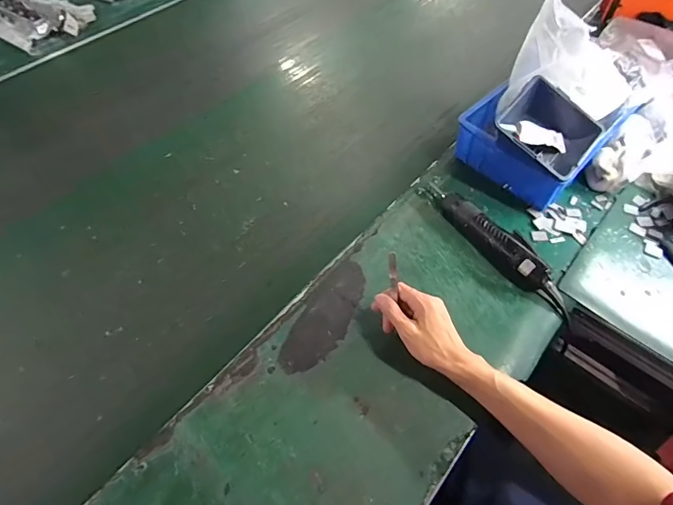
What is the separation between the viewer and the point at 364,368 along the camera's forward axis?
0.539m

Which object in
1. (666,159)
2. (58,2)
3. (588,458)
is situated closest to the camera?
(588,458)

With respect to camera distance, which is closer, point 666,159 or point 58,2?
point 666,159

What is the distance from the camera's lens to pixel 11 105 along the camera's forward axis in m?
0.934

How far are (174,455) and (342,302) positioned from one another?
0.863ft

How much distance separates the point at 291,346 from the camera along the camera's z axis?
1.845 ft

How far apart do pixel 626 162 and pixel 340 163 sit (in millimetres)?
481

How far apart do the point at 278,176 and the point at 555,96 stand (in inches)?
18.37

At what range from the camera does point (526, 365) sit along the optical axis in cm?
54.1

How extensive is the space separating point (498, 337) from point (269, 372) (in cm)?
30.3

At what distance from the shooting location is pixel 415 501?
0.454m

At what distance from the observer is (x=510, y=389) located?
459mm

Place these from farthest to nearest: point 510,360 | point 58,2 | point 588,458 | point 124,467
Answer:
point 58,2 > point 510,360 > point 124,467 > point 588,458

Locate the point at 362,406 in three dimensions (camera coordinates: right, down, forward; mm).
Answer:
(32, 186, 516)

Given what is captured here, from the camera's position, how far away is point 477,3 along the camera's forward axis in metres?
1.130

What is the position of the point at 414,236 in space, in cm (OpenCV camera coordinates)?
(12.2, -2.4, 65.4)

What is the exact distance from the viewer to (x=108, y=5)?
1.050 metres

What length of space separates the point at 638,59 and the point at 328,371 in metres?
0.771

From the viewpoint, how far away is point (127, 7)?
1052mm

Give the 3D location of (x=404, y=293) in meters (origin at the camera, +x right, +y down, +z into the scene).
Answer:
(0.087, 0.051, 0.534)

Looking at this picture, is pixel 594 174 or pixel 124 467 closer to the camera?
pixel 124 467

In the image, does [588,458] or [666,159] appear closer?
[588,458]

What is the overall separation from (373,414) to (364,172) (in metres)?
0.438
